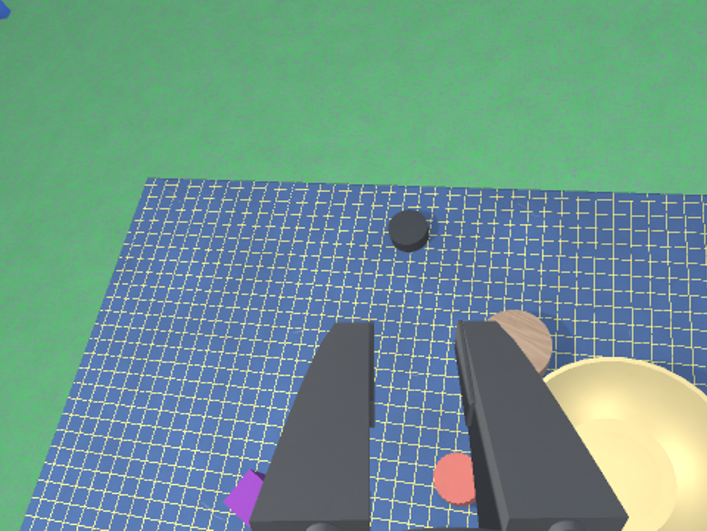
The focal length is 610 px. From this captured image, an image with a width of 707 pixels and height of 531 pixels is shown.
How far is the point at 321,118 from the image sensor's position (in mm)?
1510

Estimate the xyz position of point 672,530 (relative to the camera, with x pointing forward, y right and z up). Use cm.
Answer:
(36.3, 19.4, -16.0)

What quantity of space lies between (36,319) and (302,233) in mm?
1161

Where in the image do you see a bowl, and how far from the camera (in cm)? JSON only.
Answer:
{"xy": [657, 444], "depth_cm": 38.7}

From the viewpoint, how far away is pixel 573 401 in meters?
0.40

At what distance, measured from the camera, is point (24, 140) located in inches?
67.40

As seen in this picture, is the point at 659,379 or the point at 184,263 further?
the point at 184,263

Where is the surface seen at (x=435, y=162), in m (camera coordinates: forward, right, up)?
(1.380, 0.187, 0.234)

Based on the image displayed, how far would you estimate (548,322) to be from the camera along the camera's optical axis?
1.450 feet

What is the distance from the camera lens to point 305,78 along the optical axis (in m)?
1.58

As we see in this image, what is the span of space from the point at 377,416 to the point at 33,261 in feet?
4.42

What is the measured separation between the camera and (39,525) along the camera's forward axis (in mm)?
464

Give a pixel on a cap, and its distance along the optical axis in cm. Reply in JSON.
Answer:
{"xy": [455, 480], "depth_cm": 38.6}

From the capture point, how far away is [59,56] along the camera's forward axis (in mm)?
1837

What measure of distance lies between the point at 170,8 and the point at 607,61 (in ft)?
4.09

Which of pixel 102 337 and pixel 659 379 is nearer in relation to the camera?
pixel 659 379

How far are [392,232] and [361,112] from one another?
3.482ft

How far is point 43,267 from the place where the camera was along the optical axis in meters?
1.50
